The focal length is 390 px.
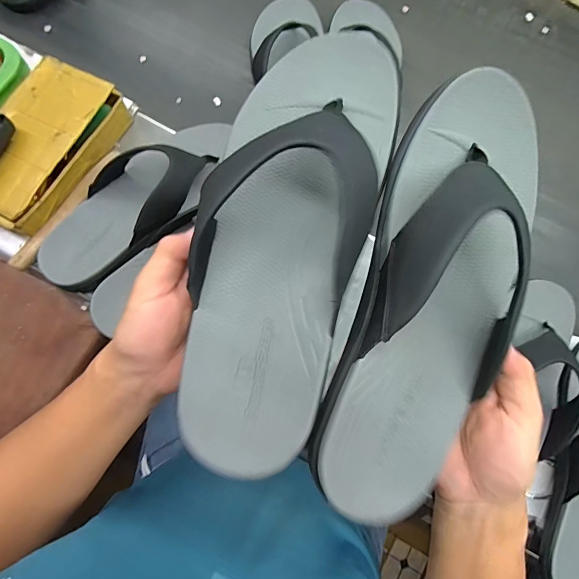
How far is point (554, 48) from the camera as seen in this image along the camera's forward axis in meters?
0.601

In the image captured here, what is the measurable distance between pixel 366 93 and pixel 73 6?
0.580 m

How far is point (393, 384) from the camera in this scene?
0.232m

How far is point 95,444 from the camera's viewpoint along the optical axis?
0.267 metres

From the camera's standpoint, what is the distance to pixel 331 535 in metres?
0.331

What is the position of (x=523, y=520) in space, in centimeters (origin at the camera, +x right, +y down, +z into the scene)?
(15.6, 15.4, 25.7)

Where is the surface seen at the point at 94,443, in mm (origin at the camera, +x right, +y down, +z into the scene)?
(-134, 106, 266)

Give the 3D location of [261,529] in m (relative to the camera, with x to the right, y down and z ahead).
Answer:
(-0.020, 0.173, 0.278)

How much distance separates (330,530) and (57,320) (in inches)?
15.75

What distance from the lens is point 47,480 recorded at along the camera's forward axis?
261 mm

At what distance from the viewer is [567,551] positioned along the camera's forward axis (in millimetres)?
367

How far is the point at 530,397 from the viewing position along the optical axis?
23.8 centimetres

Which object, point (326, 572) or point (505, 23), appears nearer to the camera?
point (326, 572)

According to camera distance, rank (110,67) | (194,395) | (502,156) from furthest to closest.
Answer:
(110,67) > (502,156) > (194,395)

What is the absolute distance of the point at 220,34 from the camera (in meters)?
0.594

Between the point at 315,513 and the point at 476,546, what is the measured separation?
0.136m

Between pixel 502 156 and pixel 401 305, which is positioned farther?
pixel 502 156

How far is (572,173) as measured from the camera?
1.800 feet

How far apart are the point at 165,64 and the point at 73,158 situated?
0.737 feet

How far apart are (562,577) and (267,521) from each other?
29.1 cm

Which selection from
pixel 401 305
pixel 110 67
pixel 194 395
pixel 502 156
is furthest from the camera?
pixel 110 67

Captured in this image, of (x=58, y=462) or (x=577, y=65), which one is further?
(x=577, y=65)

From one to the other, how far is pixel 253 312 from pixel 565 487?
1.253ft
